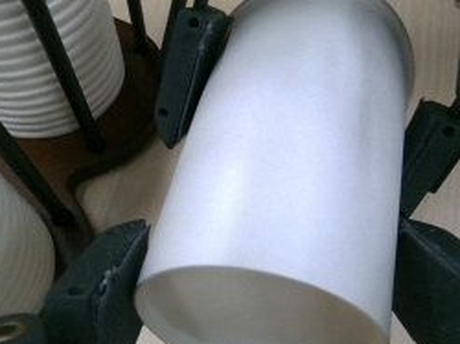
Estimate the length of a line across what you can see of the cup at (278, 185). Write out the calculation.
Physical size ≈ 4.6 cm
Edge pixels: (173, 176), (397, 197)
Size in pixels = √((397 − 173)² + (197 − 176)²) = 225 px
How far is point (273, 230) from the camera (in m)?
0.067
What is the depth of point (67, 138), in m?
0.185
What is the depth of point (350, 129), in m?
0.079
